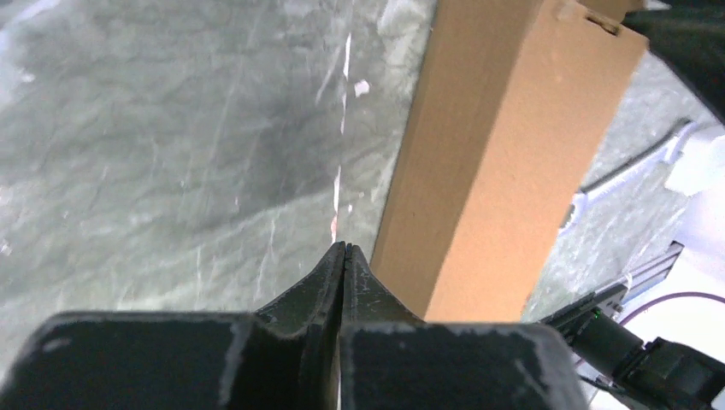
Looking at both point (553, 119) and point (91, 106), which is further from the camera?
point (553, 119)

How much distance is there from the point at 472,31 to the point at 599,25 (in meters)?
0.052

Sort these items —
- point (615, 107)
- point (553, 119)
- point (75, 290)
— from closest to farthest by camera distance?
1. point (75, 290)
2. point (553, 119)
3. point (615, 107)

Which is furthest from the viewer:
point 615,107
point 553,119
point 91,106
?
point 615,107

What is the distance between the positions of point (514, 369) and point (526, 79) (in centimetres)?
13.7

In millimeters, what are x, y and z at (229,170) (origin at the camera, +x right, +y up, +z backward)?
(-54, 15, -150)

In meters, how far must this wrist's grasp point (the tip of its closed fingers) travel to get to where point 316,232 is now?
0.042

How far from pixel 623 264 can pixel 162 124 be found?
1.834ft

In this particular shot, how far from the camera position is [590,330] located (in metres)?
0.448

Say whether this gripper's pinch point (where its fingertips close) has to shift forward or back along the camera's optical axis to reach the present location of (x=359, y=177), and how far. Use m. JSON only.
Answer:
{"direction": "forward", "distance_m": 0.037}

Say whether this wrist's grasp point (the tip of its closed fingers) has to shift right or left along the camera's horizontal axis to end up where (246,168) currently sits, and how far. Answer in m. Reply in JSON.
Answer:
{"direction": "left", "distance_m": 0.042}

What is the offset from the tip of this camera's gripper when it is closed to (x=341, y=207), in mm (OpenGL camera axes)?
(-4, 17, -40)

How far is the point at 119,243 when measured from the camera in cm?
14.0

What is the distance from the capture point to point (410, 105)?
0.183m

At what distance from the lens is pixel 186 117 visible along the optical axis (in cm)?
13.3

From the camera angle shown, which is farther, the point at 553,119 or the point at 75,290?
the point at 553,119

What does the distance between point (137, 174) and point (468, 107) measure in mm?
131

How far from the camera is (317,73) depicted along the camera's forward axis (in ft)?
0.494

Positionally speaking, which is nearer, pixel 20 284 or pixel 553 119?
pixel 20 284

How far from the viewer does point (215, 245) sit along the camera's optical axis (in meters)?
0.162

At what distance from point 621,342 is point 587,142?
0.362m

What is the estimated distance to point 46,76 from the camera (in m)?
0.108

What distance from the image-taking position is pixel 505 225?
18.2 centimetres

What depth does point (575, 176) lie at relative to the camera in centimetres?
19.4

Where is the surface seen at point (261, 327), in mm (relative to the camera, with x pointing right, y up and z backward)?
(-10, -12, -38)

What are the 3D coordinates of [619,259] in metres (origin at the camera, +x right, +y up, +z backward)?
(0.329, -0.066, -0.466)

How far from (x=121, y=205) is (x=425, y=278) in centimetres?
13.5
